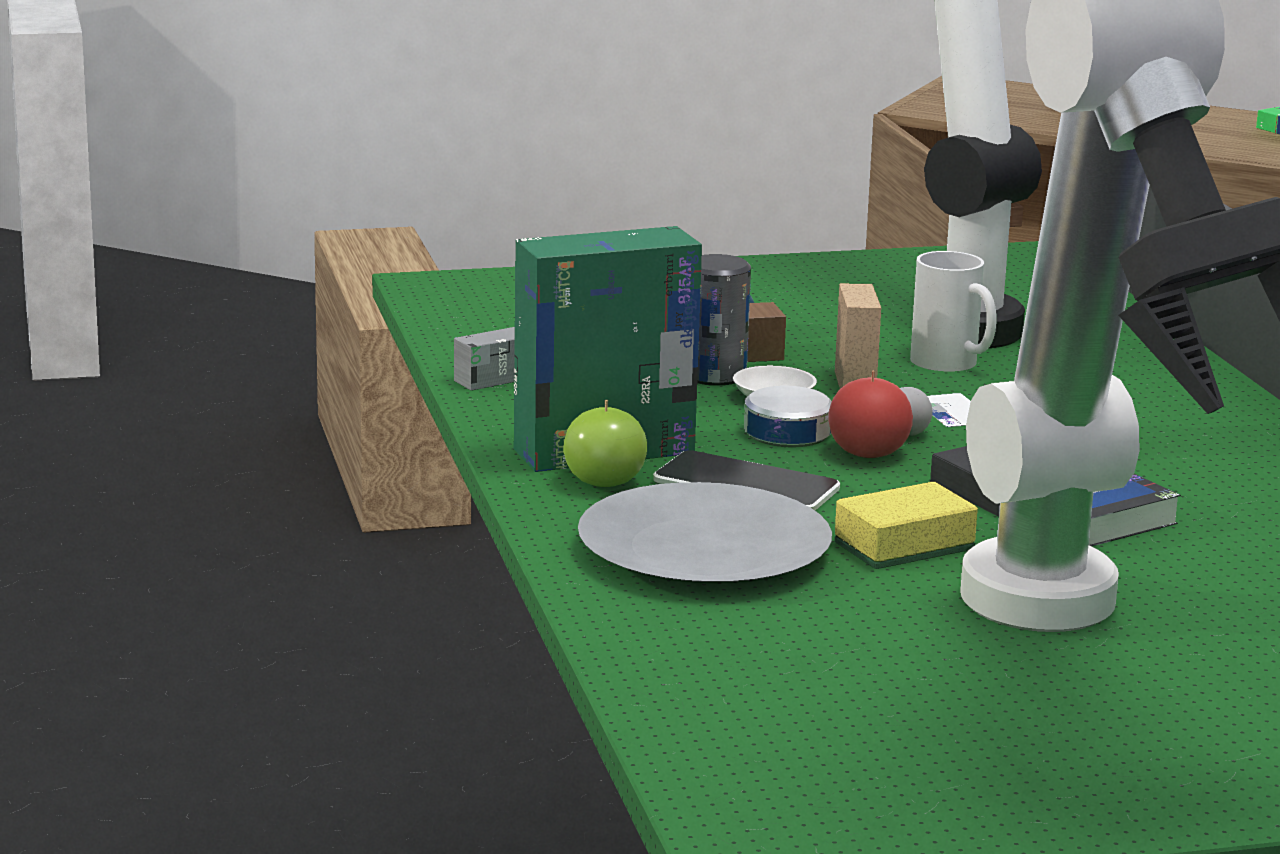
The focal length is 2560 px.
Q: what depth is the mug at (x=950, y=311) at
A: approximately 2.64 m
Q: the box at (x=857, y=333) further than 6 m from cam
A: no
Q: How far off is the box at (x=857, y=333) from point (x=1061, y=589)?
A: approximately 0.56 m
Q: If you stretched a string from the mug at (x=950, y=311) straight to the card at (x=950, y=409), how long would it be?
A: approximately 0.13 m
